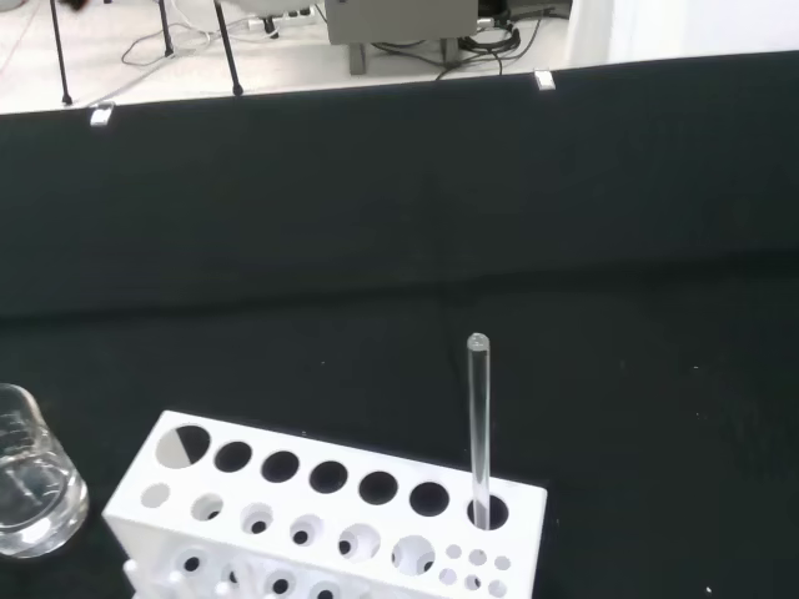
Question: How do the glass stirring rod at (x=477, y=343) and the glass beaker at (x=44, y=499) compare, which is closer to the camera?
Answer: the glass stirring rod

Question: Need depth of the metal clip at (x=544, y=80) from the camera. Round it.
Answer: approximately 34 inches

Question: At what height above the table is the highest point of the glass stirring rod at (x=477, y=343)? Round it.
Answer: approximately 10 inches

